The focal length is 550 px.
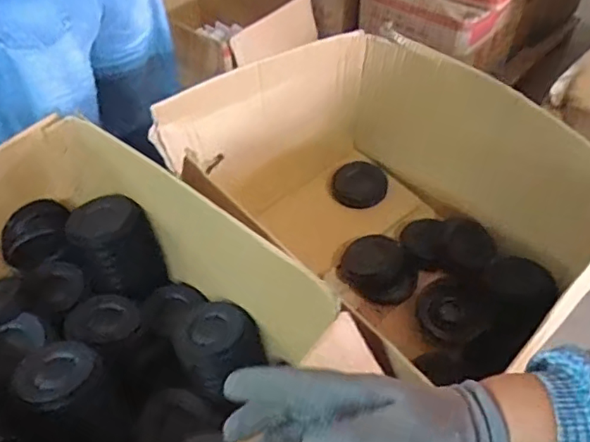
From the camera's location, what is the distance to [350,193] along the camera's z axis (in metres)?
1.25

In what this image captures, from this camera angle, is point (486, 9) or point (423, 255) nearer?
point (423, 255)

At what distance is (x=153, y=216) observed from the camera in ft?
3.16

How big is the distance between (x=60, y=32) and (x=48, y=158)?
209mm

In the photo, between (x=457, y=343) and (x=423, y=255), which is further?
(x=423, y=255)

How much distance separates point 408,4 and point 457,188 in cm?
78.0

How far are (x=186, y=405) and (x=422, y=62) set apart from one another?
29.29 inches

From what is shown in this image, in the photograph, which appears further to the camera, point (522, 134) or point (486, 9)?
point (486, 9)

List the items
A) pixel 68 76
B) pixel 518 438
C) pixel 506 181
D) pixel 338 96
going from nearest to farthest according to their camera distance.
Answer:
pixel 518 438 < pixel 68 76 < pixel 338 96 < pixel 506 181

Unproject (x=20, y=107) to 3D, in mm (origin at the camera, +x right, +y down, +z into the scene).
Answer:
(-475, -196, 950)

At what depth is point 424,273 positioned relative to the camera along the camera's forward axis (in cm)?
109.9

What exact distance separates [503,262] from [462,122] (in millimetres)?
311

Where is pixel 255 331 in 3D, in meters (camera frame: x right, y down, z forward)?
(-0.065, 0.184, 0.911)

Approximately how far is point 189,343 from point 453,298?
1.696ft

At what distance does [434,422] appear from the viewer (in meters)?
0.33

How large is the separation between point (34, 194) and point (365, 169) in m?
0.67

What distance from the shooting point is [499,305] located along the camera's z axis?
1063 mm

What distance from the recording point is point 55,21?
85.6 centimetres

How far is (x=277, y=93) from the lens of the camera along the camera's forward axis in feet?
3.61

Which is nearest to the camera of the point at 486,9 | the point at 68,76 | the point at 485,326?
the point at 68,76

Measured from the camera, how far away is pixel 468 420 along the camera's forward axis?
1.099 ft

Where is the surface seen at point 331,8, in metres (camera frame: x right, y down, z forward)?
(0.131, -0.766, 1.985)

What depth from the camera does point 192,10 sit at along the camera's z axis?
2383mm
